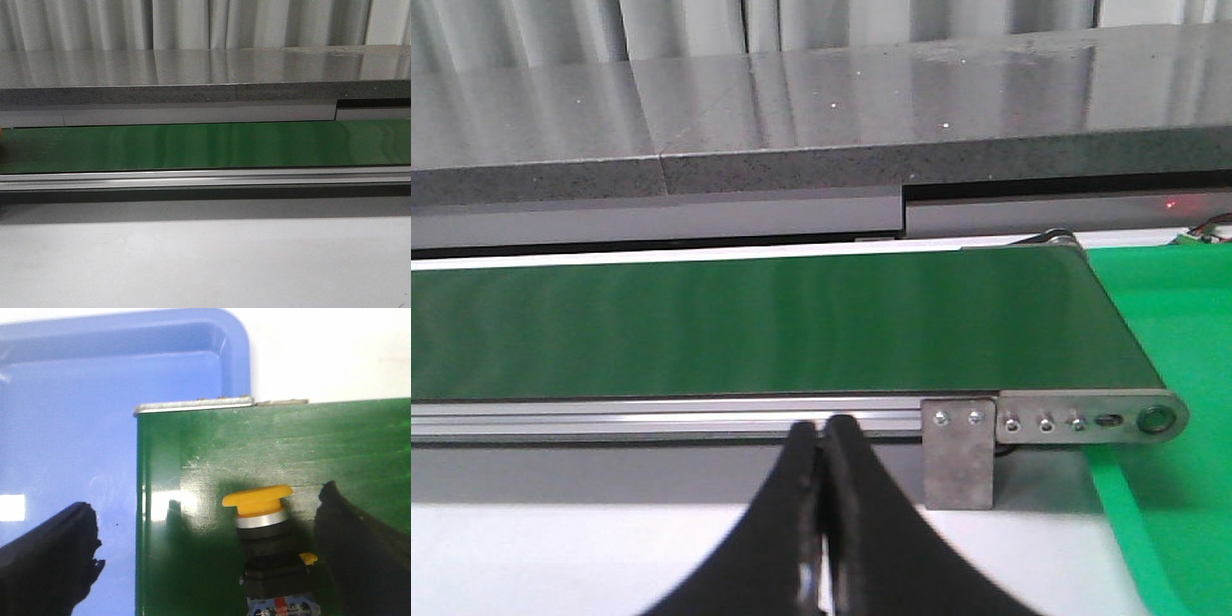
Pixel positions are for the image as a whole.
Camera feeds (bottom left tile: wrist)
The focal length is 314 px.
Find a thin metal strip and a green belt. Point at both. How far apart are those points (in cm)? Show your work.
Thin metal strip: at (193, 404), depth ~ 20.7 cm
Green belt: at (360, 449), depth ~ 19.1 cm
Difference across the image ~ 10.5 cm
Depth difference = 20.7 - 19.1 = 1.6 cm
Straight-line distance = sqrt(difference across the image**2 + depth difference**2) = sqrt(10.5**2 + 1.6**2) = 10.6 cm
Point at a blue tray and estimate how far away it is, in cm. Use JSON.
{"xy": [77, 423], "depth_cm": 28.5}
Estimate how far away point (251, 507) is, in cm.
18.0
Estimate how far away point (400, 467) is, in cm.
18.7
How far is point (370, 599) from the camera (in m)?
0.075
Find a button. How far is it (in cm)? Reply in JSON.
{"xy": [260, 530], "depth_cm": 17.4}
